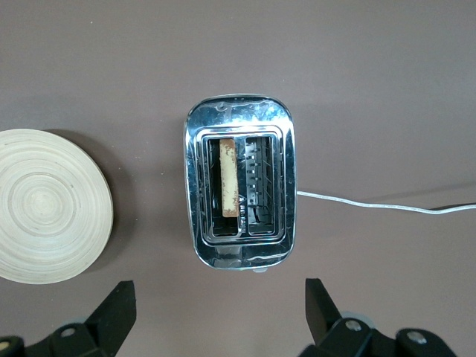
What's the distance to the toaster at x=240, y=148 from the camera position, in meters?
0.396 meters
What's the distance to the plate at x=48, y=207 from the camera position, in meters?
0.558 meters
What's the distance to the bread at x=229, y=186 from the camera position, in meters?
0.393 meters
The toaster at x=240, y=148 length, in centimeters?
24.7 centimeters
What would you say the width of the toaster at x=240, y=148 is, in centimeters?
15.5 centimeters
